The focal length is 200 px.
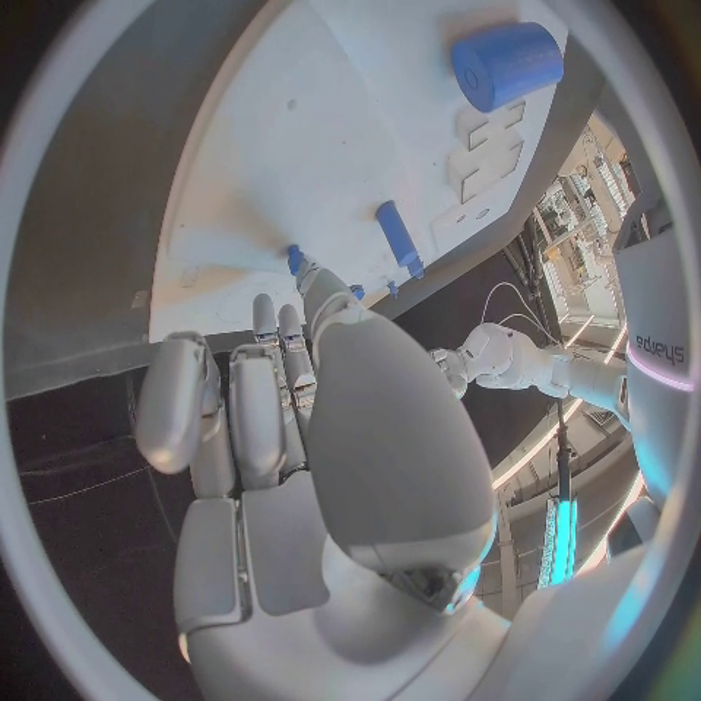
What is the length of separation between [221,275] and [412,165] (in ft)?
0.53

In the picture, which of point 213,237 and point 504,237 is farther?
point 504,237

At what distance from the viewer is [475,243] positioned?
0.36 metres

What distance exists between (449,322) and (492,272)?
243mm

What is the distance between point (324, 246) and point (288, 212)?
0.06 meters

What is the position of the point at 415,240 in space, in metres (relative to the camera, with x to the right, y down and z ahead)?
(0.091, -0.112, 0.228)

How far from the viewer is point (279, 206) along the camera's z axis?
99mm

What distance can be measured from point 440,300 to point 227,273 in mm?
767

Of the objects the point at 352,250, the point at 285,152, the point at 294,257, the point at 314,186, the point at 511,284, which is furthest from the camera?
the point at 511,284

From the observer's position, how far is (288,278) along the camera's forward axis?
18.6cm

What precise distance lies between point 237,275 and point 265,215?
0.203 feet

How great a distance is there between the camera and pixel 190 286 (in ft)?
0.40

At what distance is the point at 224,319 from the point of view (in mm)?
187

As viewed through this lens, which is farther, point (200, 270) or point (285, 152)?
point (200, 270)

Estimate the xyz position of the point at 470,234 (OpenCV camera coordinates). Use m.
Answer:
(0.231, -0.169, 0.293)

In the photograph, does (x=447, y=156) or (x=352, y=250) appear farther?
(x=352, y=250)

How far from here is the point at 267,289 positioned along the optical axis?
0.612ft

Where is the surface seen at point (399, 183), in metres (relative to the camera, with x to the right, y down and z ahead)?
(0.042, -0.102, 0.127)

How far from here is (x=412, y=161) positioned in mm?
114

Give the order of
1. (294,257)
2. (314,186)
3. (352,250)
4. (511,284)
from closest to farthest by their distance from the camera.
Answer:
(314,186), (294,257), (352,250), (511,284)

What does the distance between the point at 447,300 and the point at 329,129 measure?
77.0cm

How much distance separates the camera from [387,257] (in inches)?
9.62

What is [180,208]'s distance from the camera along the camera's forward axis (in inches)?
2.51
